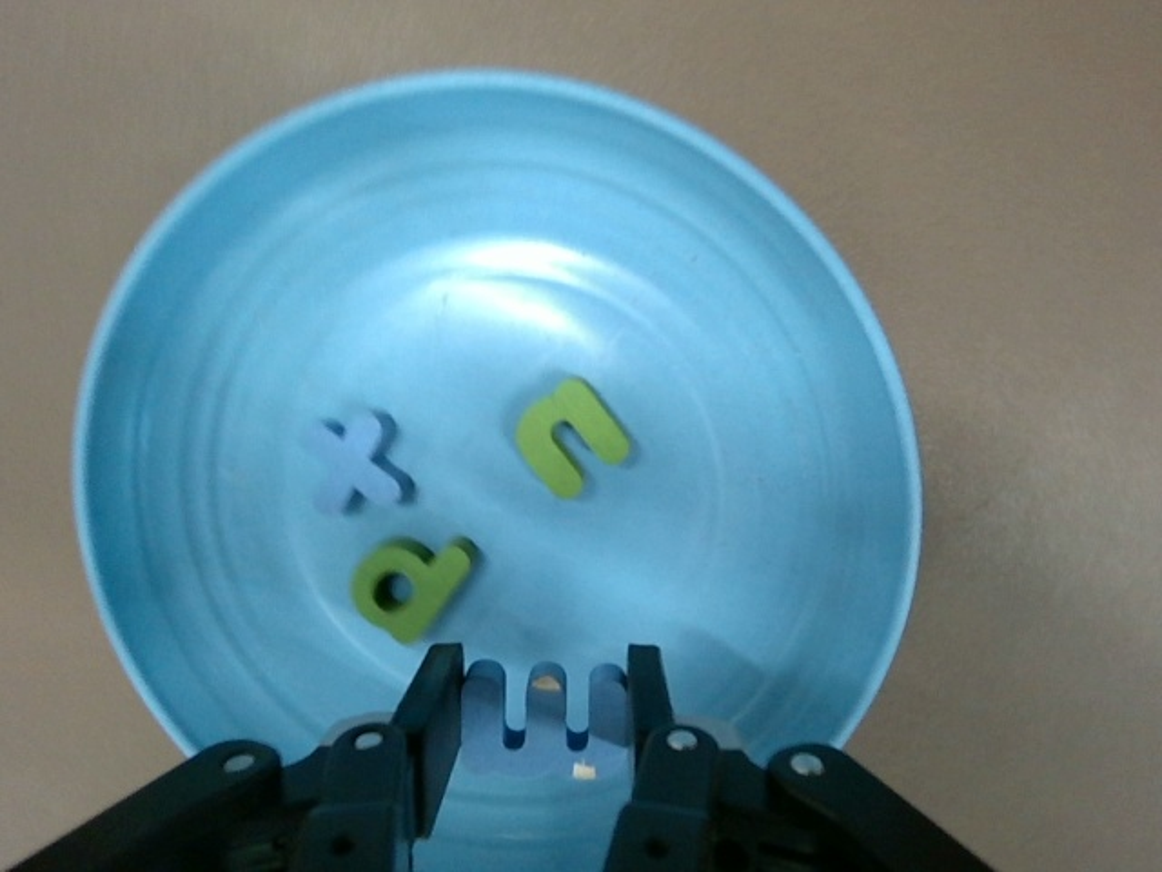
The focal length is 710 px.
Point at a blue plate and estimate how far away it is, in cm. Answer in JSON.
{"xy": [429, 249], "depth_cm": 17.3}
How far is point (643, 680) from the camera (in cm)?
14.2
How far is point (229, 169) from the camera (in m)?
0.153
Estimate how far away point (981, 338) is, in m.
0.173
